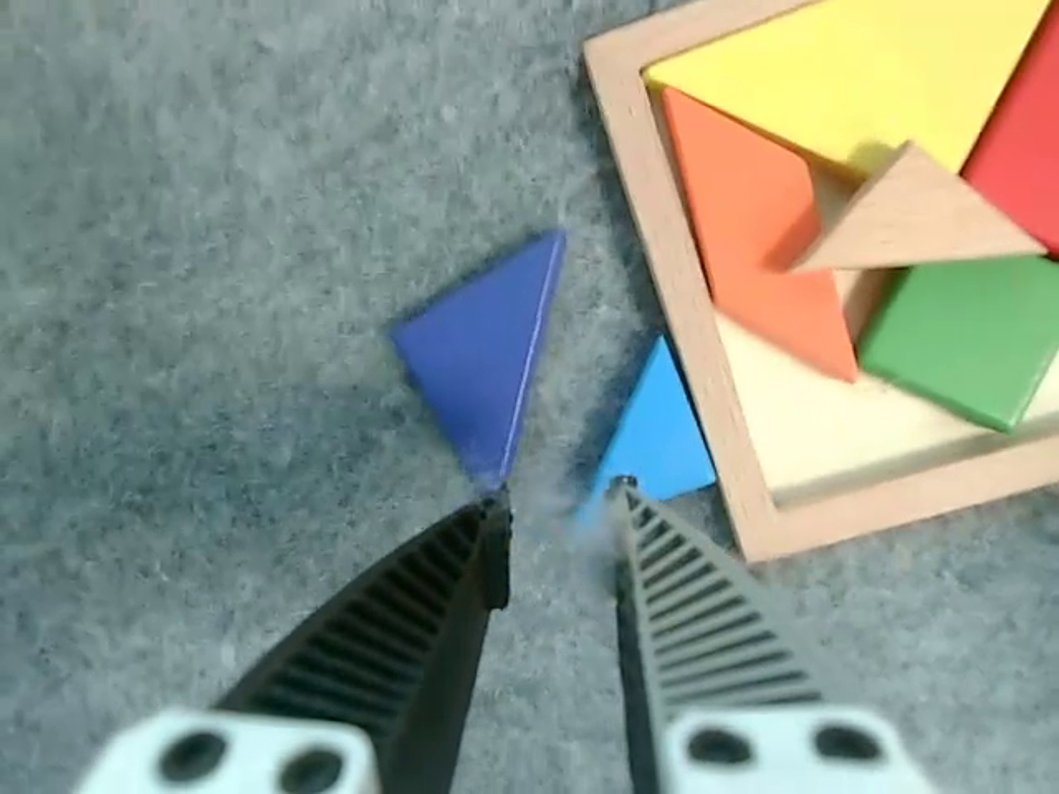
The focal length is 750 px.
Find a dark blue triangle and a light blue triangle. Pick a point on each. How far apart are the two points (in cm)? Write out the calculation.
Dark blue triangle: pixel (482, 356), depth ≈ 17.0 cm
Light blue triangle: pixel (657, 444), depth ≈ 16.5 cm
Gap in the image plane ≈ 4.4 cm
Depth gap = 17.0 − 16.5 = 0.5 cm
Distance = √(gap in the image plane² + depth gap²) = √(4.4² + 0.5²) = 4.4 cm
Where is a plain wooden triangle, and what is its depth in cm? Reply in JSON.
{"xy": [919, 214], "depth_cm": 14.8}
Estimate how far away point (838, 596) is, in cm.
17.0
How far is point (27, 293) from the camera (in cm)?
19.5
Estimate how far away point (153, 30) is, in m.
0.186
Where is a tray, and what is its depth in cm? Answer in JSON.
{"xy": [894, 492], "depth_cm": 16.0}
